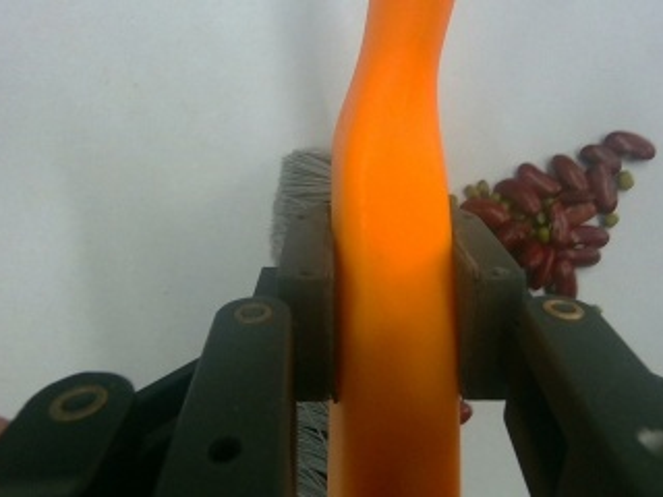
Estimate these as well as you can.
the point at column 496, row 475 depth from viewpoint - 14cm
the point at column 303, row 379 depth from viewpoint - 8cm
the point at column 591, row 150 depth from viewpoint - 15cm
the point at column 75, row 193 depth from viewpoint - 15cm
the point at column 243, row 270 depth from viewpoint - 15cm
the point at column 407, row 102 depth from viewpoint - 9cm
